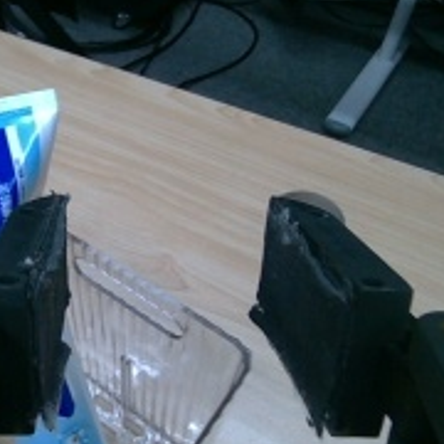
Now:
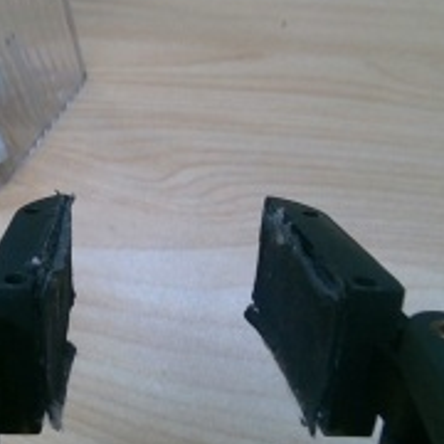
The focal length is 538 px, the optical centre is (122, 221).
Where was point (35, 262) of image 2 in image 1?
on the gripper
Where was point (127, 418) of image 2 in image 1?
out of view
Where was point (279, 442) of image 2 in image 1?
out of view
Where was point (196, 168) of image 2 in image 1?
out of view
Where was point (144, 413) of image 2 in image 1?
out of view
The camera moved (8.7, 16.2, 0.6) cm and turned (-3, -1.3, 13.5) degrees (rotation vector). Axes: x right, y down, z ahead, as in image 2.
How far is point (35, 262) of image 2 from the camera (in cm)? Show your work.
Match in image 1: it moves with the camera, so can't triangulate
Estimated depth ~ 8.0 cm
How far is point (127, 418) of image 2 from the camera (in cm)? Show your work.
Match in image 1: out of view, so can't triangulate
Estimated depth ~ 16.3 cm
